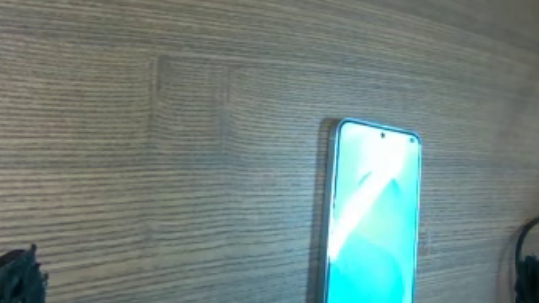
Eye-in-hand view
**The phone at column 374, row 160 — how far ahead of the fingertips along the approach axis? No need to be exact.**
0.18 m

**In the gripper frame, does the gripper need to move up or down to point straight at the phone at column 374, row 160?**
Down

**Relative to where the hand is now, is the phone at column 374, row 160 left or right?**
Right

